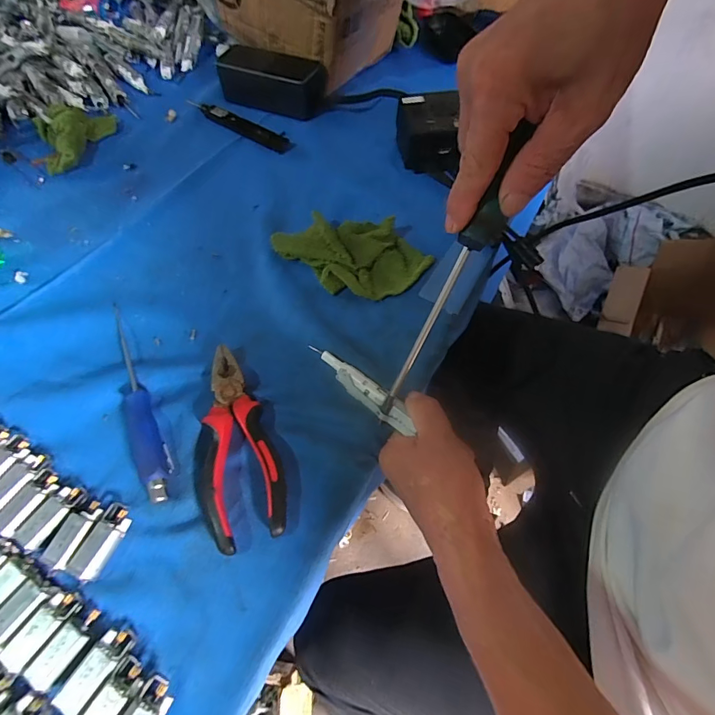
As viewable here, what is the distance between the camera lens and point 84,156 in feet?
1.617

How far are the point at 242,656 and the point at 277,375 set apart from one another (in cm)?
19.5

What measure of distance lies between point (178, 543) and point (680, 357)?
518 mm

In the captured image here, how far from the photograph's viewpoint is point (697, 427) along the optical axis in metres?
0.300

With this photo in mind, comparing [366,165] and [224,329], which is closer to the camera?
[224,329]

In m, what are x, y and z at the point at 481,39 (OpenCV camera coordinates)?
(0.059, -0.152, 0.197)

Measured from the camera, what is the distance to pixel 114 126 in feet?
1.715

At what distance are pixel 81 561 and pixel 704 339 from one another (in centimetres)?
119.3

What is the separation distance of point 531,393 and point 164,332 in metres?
0.423

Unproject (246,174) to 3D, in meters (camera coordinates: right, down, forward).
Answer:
(-0.129, -0.213, 0.479)

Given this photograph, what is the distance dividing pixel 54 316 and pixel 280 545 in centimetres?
29.6

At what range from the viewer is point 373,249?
40.3 cm

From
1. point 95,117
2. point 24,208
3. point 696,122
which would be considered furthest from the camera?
point 696,122

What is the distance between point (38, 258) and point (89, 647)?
36.6cm

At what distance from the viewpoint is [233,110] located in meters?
0.542

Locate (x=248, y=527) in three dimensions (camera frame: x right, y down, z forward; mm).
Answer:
(-78, 122, 296)

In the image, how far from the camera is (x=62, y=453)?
0.320 m

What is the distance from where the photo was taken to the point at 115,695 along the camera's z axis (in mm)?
238

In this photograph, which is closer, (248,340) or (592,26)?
(592,26)

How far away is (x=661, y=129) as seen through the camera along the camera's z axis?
79.8 cm

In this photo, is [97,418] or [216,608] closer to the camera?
[216,608]

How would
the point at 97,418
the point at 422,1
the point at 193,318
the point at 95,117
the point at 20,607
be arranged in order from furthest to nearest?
the point at 422,1, the point at 95,117, the point at 193,318, the point at 97,418, the point at 20,607

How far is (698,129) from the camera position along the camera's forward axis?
30.71 inches
